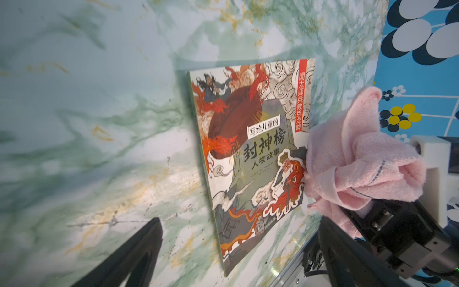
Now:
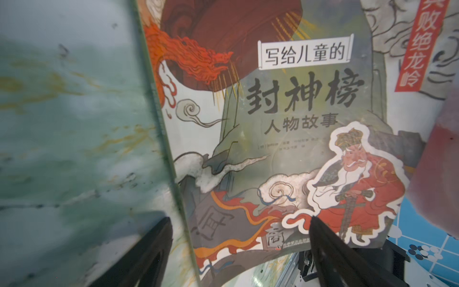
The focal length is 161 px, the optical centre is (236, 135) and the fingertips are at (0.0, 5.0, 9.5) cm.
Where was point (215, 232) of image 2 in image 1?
[230, 233]
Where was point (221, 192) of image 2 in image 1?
[233, 209]
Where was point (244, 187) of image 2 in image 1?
[244, 201]
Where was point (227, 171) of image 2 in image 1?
[236, 196]
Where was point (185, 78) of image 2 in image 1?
[217, 155]
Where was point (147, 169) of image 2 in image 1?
[197, 201]
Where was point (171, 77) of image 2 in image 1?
[211, 158]
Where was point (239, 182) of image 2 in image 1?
[241, 200]
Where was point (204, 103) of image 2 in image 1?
[225, 164]
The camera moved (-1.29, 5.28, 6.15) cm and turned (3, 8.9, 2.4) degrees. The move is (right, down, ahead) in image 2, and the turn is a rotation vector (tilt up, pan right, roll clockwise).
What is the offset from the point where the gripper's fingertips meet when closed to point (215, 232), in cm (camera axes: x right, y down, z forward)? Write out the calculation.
Same point in image 1: (230, 233)
Lens distortion: small, but non-square pixels can throw off triangulation
Depth ≈ 11.3 cm
Right of the camera ≈ -1.6 cm
Down from the camera ≈ 6.4 cm
Offset = (right, down, depth) − fingertips = (-1.6, 6.4, 11.3) − (0.0, 5.0, 9.5) = (-1.6, 1.4, 1.8) cm
Is that point where the fingertips would close? no
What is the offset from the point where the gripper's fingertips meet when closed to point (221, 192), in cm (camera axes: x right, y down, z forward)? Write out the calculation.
Same point in image 1: (233, 209)
Lens distortion: small, but non-square pixels can throw off triangulation
Depth ≈ 10.5 cm
Right of the camera ≈ -1.0 cm
Down from the camera ≈ 3.5 cm
Offset = (right, down, depth) − fingertips = (-1.0, 3.5, 10.5) − (0.0, 5.0, 9.5) = (-1.0, -1.5, 1.0) cm
Is that point where the fingertips would close? no
